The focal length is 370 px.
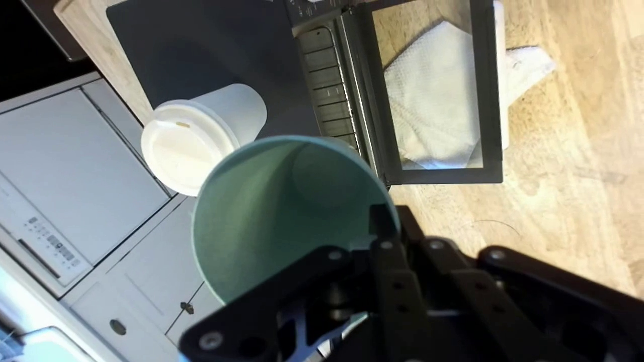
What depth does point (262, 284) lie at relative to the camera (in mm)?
106

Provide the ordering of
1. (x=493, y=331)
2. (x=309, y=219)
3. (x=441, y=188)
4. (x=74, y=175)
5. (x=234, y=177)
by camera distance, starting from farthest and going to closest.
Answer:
(x=74, y=175) → (x=441, y=188) → (x=309, y=219) → (x=234, y=177) → (x=493, y=331)

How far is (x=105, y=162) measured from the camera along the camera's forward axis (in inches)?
61.47

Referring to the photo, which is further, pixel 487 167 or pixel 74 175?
pixel 74 175

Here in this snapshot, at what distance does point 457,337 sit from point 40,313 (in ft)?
5.25

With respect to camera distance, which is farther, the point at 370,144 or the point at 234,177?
the point at 370,144

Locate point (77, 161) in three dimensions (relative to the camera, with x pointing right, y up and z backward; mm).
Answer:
(-980, 87, -1467)

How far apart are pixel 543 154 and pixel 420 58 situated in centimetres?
23.9

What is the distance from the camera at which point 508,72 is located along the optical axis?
496mm

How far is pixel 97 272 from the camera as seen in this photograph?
55.95 inches

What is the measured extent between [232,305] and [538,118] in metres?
0.56

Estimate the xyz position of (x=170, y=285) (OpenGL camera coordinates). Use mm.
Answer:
(-697, -462, -1674)

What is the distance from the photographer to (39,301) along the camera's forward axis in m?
1.23

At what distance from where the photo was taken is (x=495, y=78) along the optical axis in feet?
1.52

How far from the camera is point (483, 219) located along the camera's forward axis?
640mm

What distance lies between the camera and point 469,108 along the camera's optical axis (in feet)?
1.75

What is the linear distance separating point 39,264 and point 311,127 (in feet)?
4.38

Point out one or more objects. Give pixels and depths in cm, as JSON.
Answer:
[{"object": "pale teal cup", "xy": [296, 210], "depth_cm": 25.0}, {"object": "white cloth", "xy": [435, 101], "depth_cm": 53.8}]
